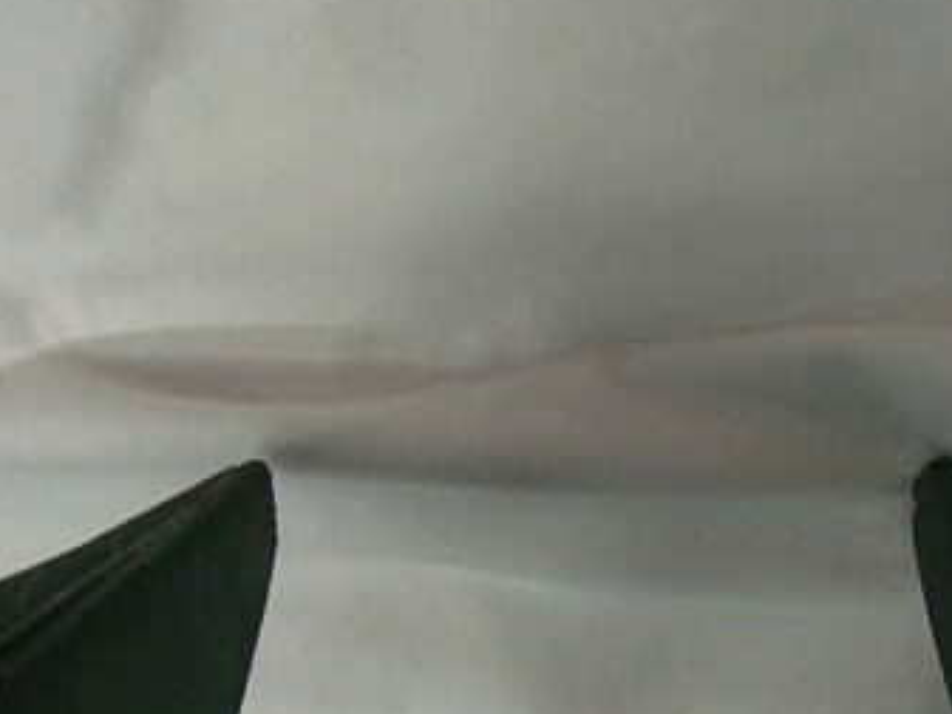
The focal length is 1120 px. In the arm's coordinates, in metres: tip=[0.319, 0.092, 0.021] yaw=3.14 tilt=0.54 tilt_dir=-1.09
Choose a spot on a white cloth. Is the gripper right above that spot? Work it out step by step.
White cloth: at (596, 114)
Going straight down, the gripper lands at: (605, 473)
Gap right in the picture ≈ -0.003 m
Gap up in the picture ≈ 0.048 m
Picture right, in the arm's axes = (cos(yaw), sin(yaw)) = (cos(3.14), sin(3.14)) = (-1.000, 0.002)
Picture up, in the arm's axes = (-sin(yaw), cos(yaw)) = (-0.002, -1.000)
Move = gap right × picture right + gap up × picture up = -0.003 × (-1.000, 0.002) + 0.048 × (-0.002, -1.000) = (0.003, -0.048) m
New position = tip + move = (0.319, 0.092) + (0.003, -0.048) = (0.322, 0.044) m
Distance to move = √(0.003² + (-0.048)²) = 0.048 m
Lined up (within 0.02 m)? 0.048 ≥ 0.02, so no
